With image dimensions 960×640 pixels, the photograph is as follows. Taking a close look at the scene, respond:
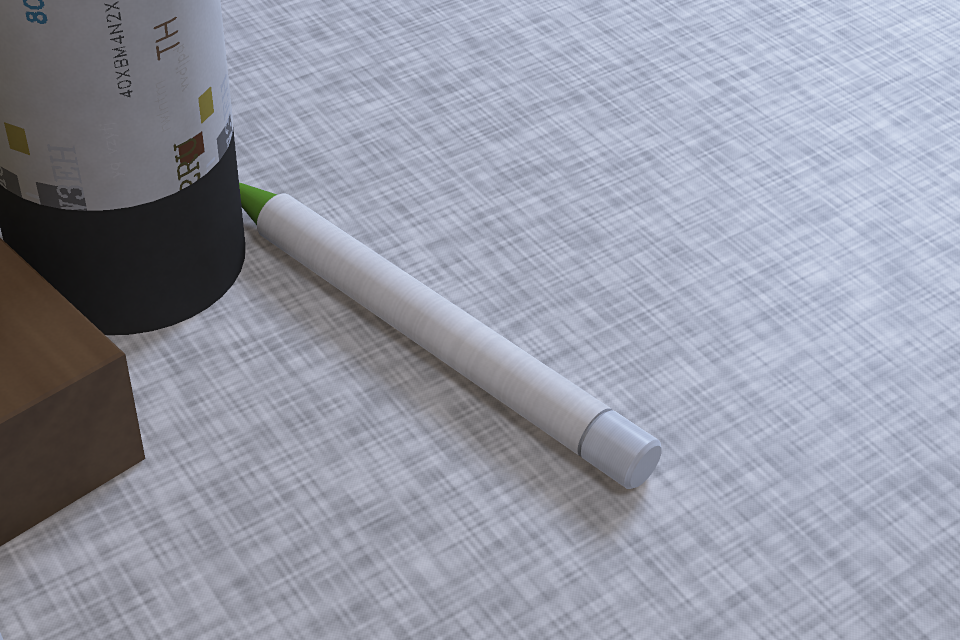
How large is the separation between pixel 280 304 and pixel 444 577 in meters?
0.094

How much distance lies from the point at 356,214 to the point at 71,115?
0.100m

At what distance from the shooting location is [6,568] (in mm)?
316

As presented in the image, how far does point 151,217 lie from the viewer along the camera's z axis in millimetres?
346

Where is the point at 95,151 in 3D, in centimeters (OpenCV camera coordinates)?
(-8.5, -3.7, 32.9)

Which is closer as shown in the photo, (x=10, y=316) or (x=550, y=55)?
(x=10, y=316)

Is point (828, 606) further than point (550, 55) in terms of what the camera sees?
No

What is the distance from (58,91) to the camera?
31.8 cm

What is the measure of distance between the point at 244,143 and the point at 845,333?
17.6cm

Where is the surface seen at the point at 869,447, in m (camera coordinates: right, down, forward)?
(0.091, 0.030, 0.349)

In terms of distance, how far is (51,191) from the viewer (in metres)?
0.338

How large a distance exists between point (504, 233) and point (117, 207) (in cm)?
10.8

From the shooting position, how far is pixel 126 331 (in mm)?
368

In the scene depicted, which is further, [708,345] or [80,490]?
[708,345]

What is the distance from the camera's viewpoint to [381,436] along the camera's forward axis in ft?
1.137

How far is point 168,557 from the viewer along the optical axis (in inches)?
12.59

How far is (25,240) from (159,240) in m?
0.032

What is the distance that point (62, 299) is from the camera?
326 mm

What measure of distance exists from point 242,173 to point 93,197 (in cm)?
8.2

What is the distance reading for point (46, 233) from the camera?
1.141ft

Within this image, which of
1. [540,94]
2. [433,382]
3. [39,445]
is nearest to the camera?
[39,445]

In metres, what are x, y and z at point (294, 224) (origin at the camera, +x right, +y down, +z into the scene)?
(-0.048, -0.025, 0.382)

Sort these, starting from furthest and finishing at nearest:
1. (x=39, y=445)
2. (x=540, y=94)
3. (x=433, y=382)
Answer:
(x=540, y=94) > (x=433, y=382) > (x=39, y=445)
